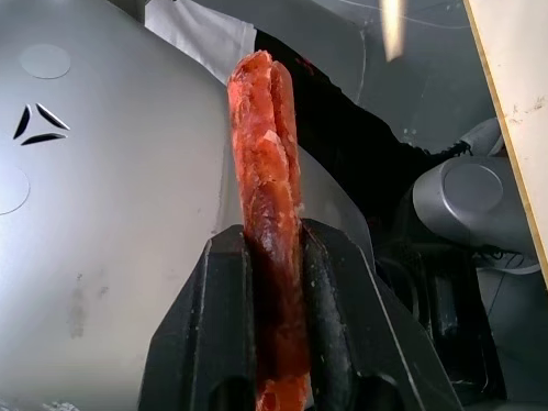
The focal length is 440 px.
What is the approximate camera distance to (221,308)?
0.067m

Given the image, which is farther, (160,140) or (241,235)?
(160,140)

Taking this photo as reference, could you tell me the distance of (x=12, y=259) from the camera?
14.5 cm

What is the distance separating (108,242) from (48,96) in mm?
66

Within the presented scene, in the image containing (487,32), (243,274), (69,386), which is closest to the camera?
(243,274)

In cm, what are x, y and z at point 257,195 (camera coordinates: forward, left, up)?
(8.7, 0.3, 0.2)

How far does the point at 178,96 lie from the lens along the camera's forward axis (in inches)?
8.24

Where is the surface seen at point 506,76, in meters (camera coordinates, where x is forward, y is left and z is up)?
(0.270, -0.143, 0.080)

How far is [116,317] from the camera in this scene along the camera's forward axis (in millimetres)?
160

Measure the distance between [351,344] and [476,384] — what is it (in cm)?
37.1

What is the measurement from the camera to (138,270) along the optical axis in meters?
0.168

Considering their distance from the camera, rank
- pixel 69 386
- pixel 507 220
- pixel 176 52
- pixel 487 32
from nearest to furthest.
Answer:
pixel 69 386 → pixel 176 52 → pixel 487 32 → pixel 507 220

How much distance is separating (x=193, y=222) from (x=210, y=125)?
0.172 feet

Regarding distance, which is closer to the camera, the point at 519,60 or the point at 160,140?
the point at 160,140

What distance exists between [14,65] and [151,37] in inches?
2.92

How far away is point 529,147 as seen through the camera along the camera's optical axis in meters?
0.248

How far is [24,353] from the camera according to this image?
144 mm

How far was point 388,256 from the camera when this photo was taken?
1.303 ft

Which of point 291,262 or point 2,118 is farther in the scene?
point 2,118

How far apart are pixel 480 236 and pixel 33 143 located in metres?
0.377

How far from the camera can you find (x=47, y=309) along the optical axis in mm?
148

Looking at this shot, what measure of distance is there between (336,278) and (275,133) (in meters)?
0.036

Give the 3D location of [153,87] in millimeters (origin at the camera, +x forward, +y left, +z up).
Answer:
(202, 57, 56)
